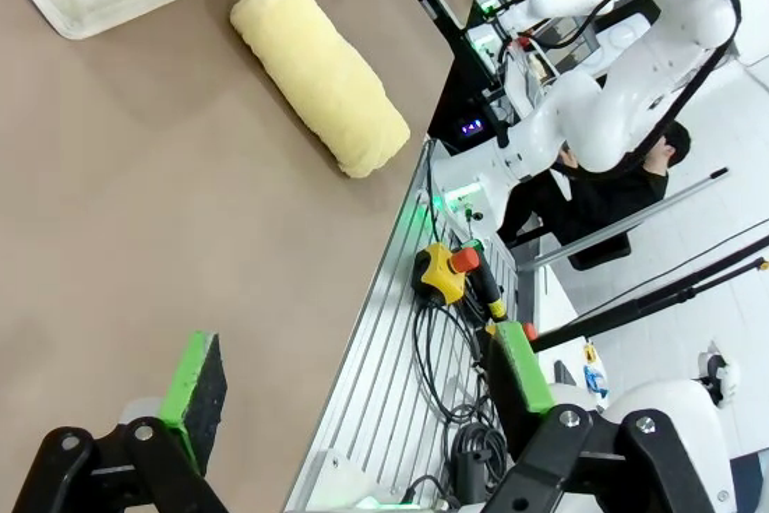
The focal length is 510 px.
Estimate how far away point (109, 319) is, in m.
0.258
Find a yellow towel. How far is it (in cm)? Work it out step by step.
Pixel: (320, 71)
Edges: (287, 100), (352, 48)
Size in the image = √((352 - 287)² + (100 - 48)²) = 83 px
Physical size ≈ 8.1 cm
Depth = focal length · physical size / size in the image = 510 · 8.1 / 83 = 49.8 cm
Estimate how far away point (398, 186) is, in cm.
60.2
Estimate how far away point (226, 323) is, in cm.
32.4
